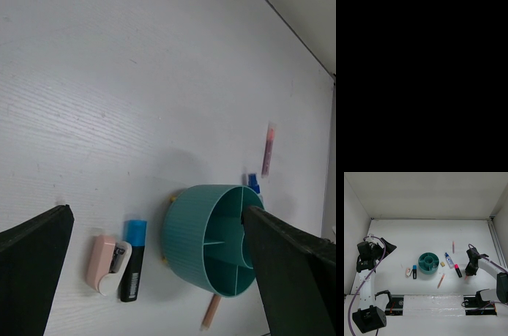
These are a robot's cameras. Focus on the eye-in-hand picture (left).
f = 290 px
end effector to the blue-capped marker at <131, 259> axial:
2.8 inches
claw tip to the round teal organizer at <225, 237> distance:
9.2 inches
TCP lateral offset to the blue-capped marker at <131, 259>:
Left by 1.6 inches
